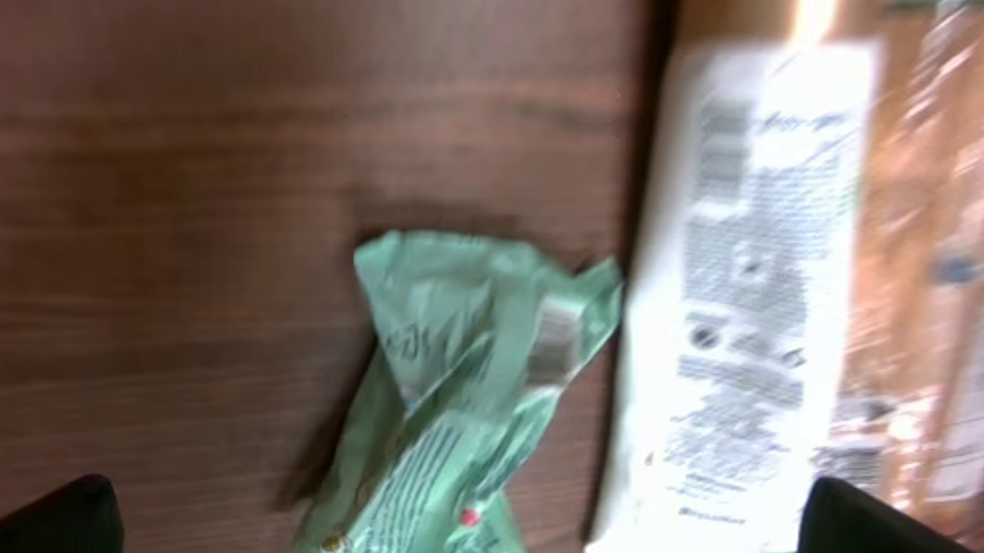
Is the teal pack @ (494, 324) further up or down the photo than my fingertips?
Up
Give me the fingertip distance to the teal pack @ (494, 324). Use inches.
About 3.6 inches
